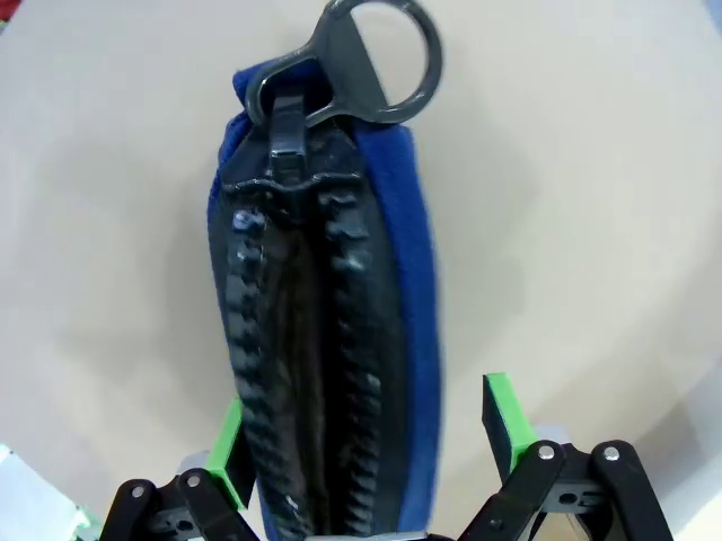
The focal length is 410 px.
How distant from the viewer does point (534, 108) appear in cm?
16.4

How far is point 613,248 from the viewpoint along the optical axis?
18.9 cm

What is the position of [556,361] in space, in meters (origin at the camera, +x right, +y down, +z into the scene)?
(0.110, 0.048, 0.212)

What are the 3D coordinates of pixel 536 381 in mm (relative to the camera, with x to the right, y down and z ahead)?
(100, 60, 216)

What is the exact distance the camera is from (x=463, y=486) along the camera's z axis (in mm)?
245

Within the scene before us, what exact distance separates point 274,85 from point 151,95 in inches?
4.04

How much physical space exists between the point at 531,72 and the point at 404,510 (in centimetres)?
18.1

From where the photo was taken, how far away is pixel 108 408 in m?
0.21

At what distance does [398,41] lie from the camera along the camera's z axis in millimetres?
152

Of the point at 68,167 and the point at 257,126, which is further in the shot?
the point at 68,167

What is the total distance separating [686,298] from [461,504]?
0.21 metres

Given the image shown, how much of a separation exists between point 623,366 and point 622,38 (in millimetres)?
192

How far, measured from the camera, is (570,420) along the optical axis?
9.06 inches

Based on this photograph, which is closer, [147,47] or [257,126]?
[257,126]

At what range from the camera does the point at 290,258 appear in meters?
0.08

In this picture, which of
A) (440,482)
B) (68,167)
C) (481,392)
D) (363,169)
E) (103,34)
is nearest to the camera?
(363,169)

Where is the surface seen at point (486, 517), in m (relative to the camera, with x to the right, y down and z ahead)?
(0.026, 0.050, 0.072)

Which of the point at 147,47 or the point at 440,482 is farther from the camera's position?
the point at 440,482

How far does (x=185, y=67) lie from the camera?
0.492 feet

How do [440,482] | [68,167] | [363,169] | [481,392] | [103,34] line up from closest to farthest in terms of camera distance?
[363,169] < [103,34] < [68,167] < [481,392] < [440,482]

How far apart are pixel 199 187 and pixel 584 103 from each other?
18.4 cm

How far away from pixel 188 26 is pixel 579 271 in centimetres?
22.2

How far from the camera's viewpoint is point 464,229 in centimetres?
18.3
